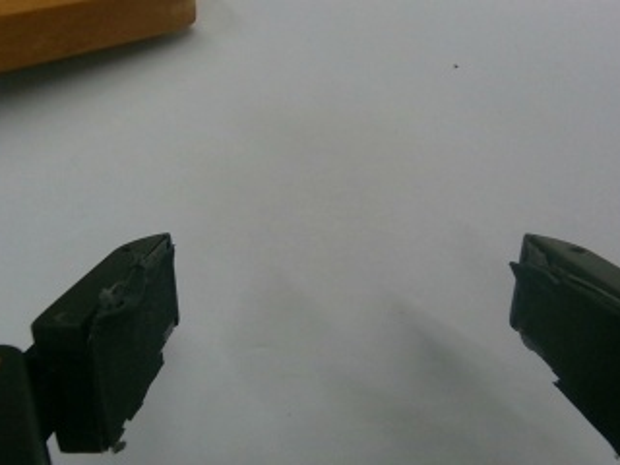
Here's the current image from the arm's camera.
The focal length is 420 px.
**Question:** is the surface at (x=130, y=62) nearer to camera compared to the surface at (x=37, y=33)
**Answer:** no

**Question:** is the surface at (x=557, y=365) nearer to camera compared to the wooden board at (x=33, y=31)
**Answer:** yes

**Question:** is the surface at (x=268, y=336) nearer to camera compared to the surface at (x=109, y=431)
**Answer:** no

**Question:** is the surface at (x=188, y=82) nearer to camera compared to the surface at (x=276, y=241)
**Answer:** no

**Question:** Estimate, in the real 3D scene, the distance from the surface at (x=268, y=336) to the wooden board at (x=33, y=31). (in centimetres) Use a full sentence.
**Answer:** The distance of the surface at (x=268, y=336) from the wooden board at (x=33, y=31) is about 13.6cm.

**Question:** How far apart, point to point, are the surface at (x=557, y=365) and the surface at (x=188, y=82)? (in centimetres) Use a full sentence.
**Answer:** A string stretched from the surface at (x=557, y=365) to the surface at (x=188, y=82) would measure 15.8cm.

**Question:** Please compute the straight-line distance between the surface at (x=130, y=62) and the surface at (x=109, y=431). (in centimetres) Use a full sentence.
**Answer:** The Euclidean distance from the surface at (x=130, y=62) to the surface at (x=109, y=431) measures 15.7cm.

